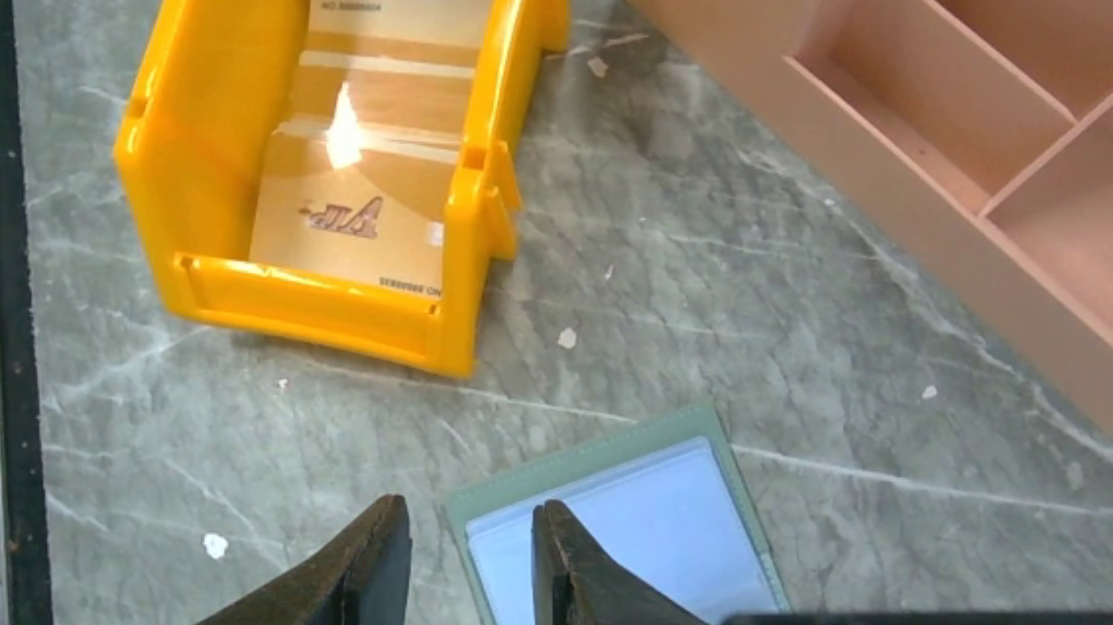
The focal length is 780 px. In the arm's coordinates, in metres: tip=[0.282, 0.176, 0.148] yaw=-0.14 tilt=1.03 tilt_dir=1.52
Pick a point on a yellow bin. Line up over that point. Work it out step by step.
Yellow bin: at (219, 63)
Going straight down, the gripper lands at: (544, 520)
Offset right in the picture ≈ -0.109 m
Offset up in the picture ≈ 0.155 m
Picture right, in the arm's axes = (cos(yaw), sin(yaw)) = (cos(-0.14), sin(-0.14)) = (0.990, -0.140)
Picture up, in the arm's axes = (-sin(yaw), cos(yaw)) = (0.140, 0.990)
Move = offset right · picture right + offset up · picture up = -0.109 · (0.990, -0.140) + 0.155 · (0.140, 0.990) = (-0.086, 0.169) m
Target = tip + move = (0.282, 0.176) + (-0.086, 0.169) = (0.196, 0.345) m
Length of the move = √((-0.086)² + 0.169²) = 0.190 m
Lined up to begin with (within 0.02 m)? 0.190 ≥ 0.02, so no
